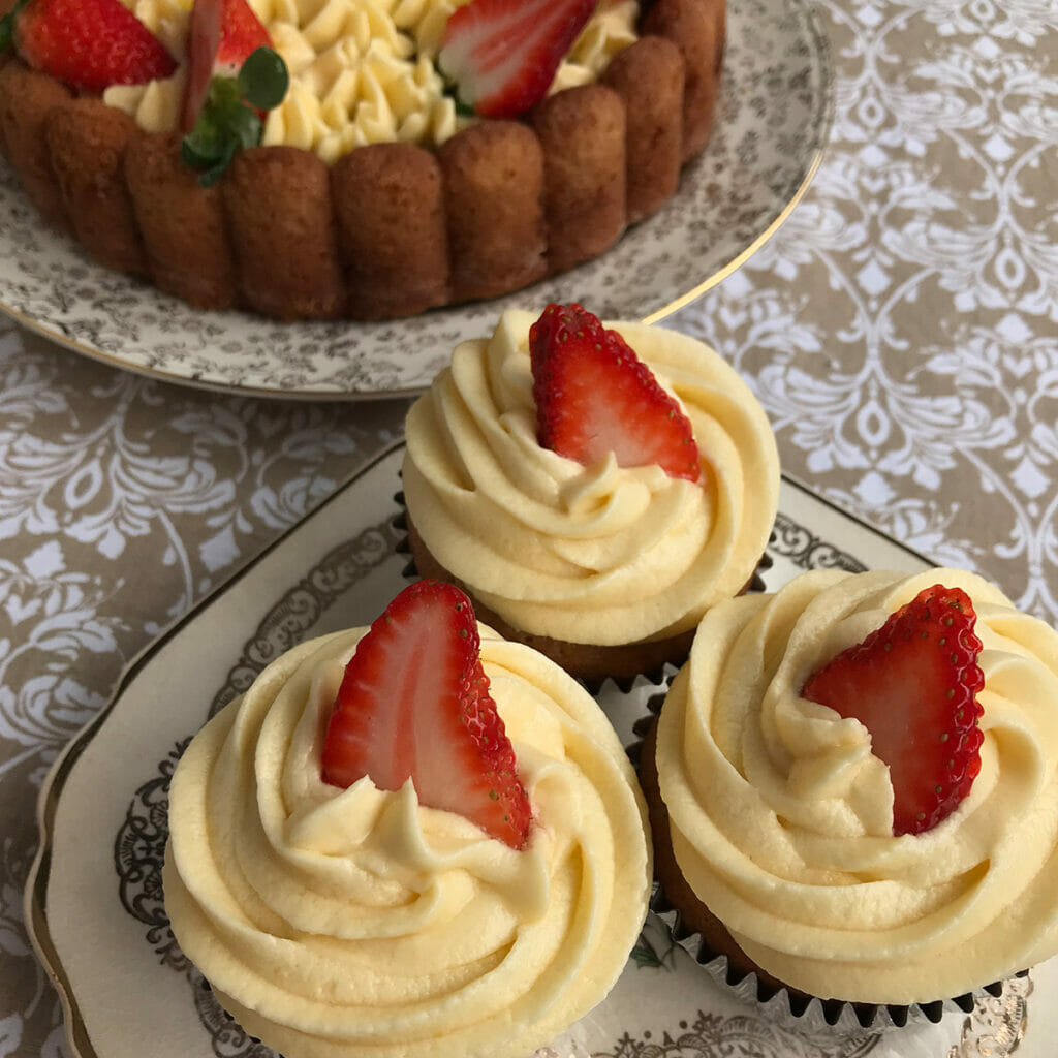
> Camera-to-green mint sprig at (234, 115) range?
35.4 centimetres.
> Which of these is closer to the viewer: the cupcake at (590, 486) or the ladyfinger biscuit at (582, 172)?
The cupcake.
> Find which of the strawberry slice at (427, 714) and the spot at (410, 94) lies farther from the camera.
The spot at (410, 94).
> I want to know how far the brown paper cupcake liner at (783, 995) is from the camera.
28.2 centimetres.
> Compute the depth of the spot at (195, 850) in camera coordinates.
27.0 centimetres.
